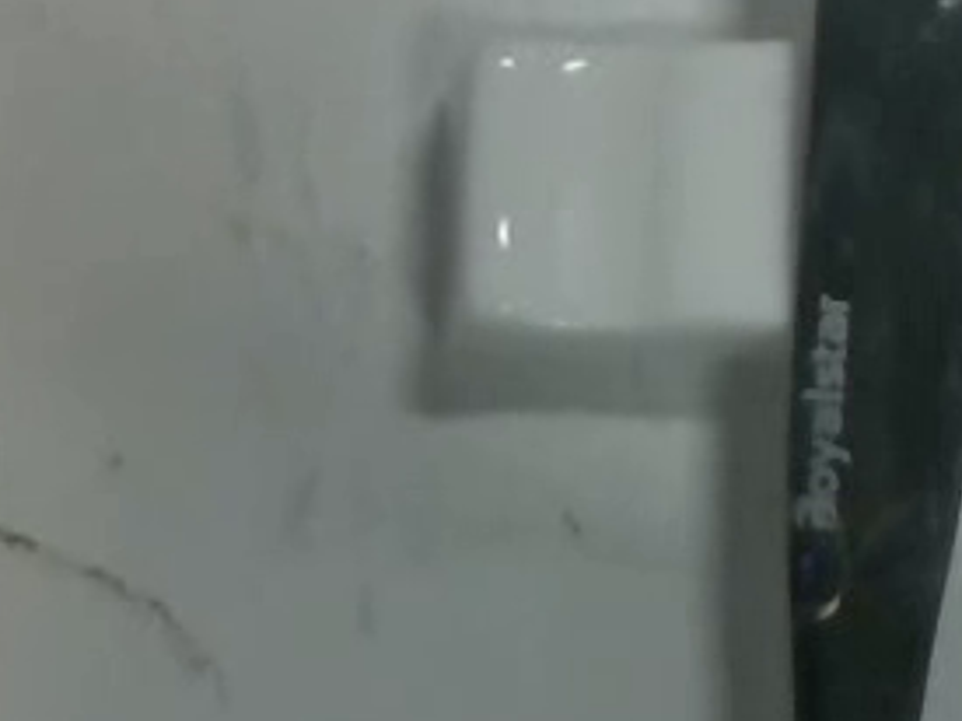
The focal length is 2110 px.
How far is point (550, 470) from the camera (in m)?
0.235
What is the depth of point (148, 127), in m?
0.239
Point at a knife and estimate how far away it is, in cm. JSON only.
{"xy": [893, 232], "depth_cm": 21.5}
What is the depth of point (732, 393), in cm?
23.4
